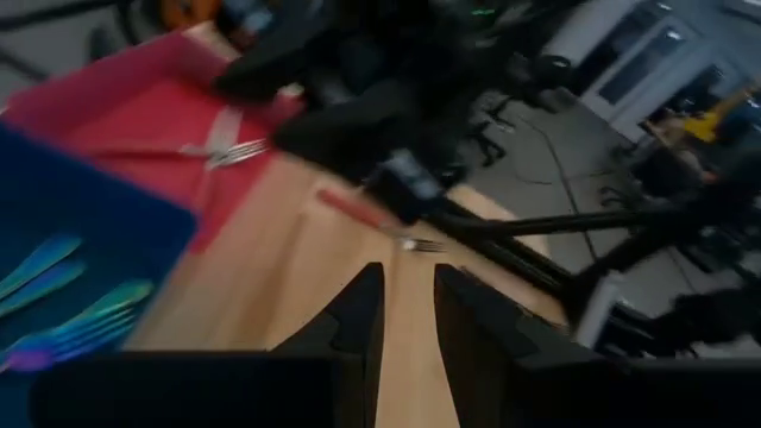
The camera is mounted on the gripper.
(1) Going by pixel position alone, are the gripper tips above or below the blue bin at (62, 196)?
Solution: In the camera image, the gripper tips are below the blue bin at (62, 196).
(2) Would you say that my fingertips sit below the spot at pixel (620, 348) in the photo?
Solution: No.
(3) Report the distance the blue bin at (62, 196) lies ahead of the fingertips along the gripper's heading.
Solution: The forward offset of the blue bin at (62, 196) from the gripper's fingertips along the tool axis is 20.3 centimeters.
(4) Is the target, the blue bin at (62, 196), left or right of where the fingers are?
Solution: Horizontally, the blue bin at (62, 196) is offset from the gripper to the left.
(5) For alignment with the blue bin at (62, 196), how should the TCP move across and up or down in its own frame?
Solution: Aligning the claw with the blue bin at (62, 196) in gripper coordinates takes 27.5 centimeters left and 3.6 centimeters down.
